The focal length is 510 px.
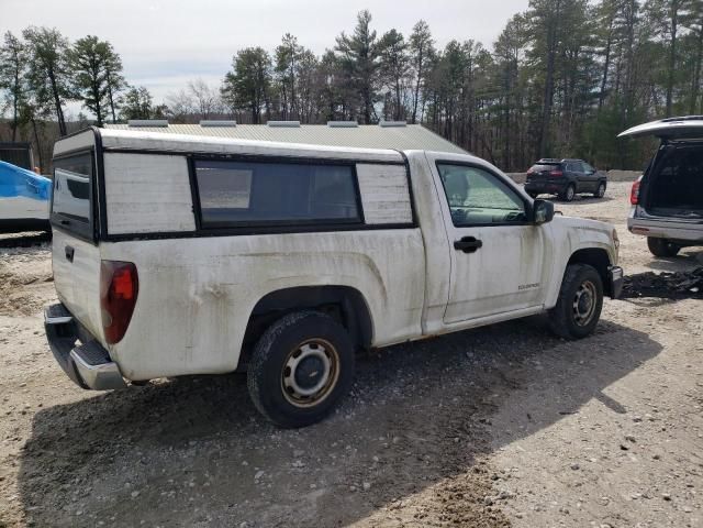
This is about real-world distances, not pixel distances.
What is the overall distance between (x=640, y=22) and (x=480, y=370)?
52.4 metres

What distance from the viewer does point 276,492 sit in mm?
2885

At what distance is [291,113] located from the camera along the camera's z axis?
54.3 m

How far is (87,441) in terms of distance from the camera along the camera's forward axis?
3.45 m

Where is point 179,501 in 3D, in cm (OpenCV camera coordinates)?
(-95, 130, 281)

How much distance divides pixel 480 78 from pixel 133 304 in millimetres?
56889

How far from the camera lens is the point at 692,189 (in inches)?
359

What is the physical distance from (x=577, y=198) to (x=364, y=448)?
75.8 ft

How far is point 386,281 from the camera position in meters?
3.67

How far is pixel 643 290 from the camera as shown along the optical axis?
23.7 ft

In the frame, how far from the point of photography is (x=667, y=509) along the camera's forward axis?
2713mm

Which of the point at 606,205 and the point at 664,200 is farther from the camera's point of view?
the point at 606,205

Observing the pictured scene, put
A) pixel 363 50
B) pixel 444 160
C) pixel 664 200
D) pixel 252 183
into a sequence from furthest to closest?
pixel 363 50 > pixel 664 200 > pixel 444 160 > pixel 252 183

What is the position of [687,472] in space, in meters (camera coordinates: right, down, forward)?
(1.99, 1.24, 3.03)

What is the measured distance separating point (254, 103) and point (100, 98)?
13.9 m

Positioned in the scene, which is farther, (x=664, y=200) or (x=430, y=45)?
(x=430, y=45)

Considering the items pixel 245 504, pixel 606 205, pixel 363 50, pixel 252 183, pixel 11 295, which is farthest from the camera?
pixel 363 50

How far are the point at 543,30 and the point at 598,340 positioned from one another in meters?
46.7

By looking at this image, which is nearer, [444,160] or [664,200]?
[444,160]

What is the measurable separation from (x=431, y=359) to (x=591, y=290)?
1.89 m

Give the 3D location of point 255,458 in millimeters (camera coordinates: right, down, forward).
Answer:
(-602, 1214, 3197)

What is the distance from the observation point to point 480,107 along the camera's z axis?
5791cm

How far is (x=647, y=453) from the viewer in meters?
3.22
